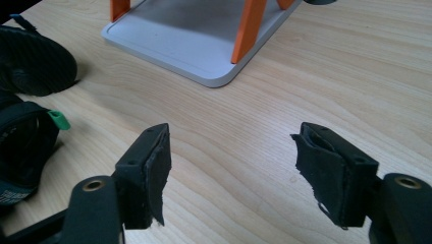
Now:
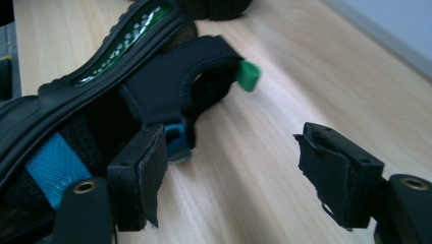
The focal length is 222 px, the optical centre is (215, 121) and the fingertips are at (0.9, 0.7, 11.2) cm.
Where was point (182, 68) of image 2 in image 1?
out of view
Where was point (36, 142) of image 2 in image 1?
out of view
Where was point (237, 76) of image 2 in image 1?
[54, 122]
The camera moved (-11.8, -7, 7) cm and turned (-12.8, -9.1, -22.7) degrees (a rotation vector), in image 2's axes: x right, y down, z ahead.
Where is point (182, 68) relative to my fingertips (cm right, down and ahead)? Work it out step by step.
In image 1: out of view, so can't triangulate
Estimated depth ≈ 13.3 cm
Right of the camera = (x - centre x) * depth / focal length = (182 - 215) * 13.3 / 222 = -2.0 cm
Down from the camera = (y - centre y) * depth / focal length = (68 - 121) * 13.3 / 222 = -3.2 cm
From the fingertips = (right, down, depth) - fingertips = (-2.0, -3.2, 13.3) - (0.9, 0.7, 11.2) = (-2.9, -3.9, 2.1) cm
Between the fingers? no
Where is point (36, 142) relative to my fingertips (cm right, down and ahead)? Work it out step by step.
In image 1: out of view, so can't triangulate
Estimated depth ≈ 11.8 cm
Right of the camera = (x - centre x) * depth / focal length = (36 - 215) * 11.8 / 222 = -9.5 cm
Down from the camera = (y - centre y) * depth / focal length = (142 - 121) * 11.8 / 222 = 1.1 cm
From the fingertips = (right, down, depth) - fingertips = (-9.5, 1.1, 11.8) - (0.9, 0.7, 11.2) = (-10.4, 0.4, 0.6) cm
Between the fingers? no
